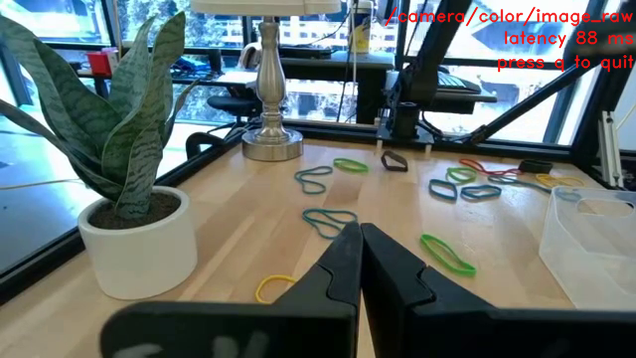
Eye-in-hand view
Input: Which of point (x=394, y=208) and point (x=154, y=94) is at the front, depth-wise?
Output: Point (x=154, y=94)
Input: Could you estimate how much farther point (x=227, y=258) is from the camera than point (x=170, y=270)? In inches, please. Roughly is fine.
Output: ~2 inches
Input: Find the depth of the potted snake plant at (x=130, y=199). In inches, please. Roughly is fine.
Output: ~11 inches
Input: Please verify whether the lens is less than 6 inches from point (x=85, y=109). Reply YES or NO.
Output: NO
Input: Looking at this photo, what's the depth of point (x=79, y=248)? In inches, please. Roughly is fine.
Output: ~14 inches
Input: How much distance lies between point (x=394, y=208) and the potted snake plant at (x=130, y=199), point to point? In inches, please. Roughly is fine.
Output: ~13 inches
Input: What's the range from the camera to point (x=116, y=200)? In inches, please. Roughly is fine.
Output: ~11 inches
